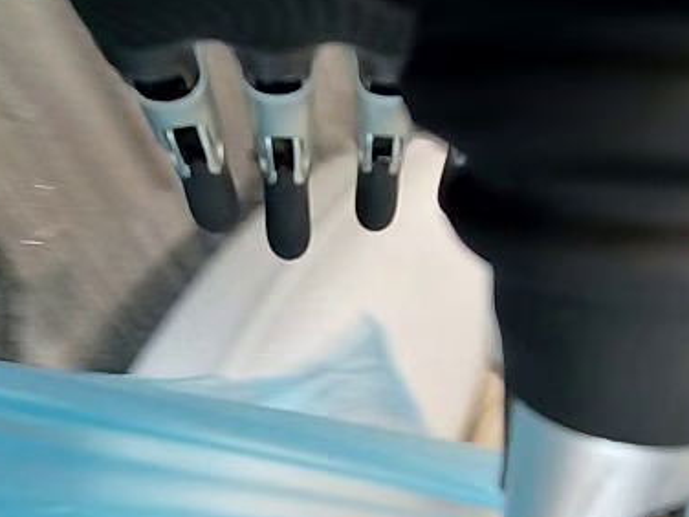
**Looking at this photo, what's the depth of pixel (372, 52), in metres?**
The camera is 0.07 metres from pixel (372, 52).

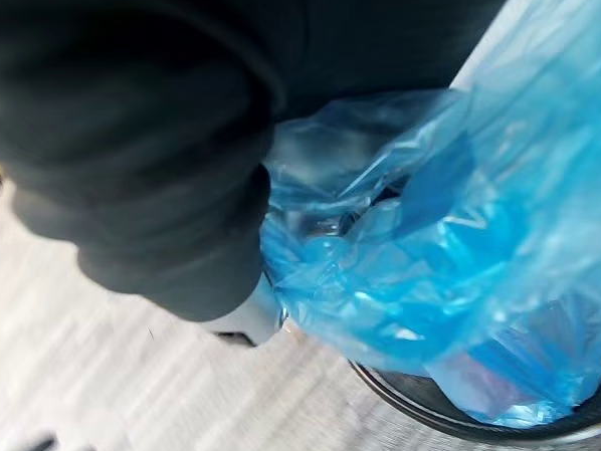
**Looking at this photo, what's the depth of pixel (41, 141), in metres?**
The camera is 0.11 metres from pixel (41, 141).

